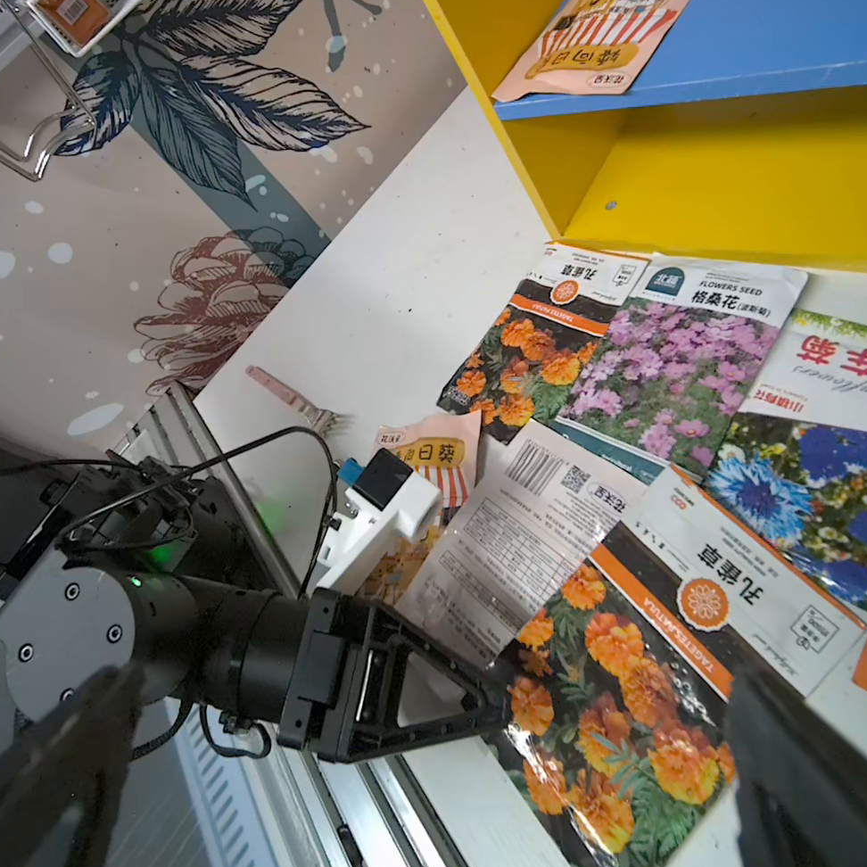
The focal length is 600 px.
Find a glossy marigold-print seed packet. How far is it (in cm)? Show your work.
Pixel: (519, 371)
Edges: (482, 426), (602, 253)
Span in pixels = √((602 − 482)² + (426 − 253)²) = 211 px
Physical span ≈ 16.7 cm
Depth = focal length × physical span / span in pixels = 600 × 16.7 / 211 = 47.5 cm
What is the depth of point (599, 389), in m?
0.428
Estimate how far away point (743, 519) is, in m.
0.334
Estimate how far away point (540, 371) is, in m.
0.469
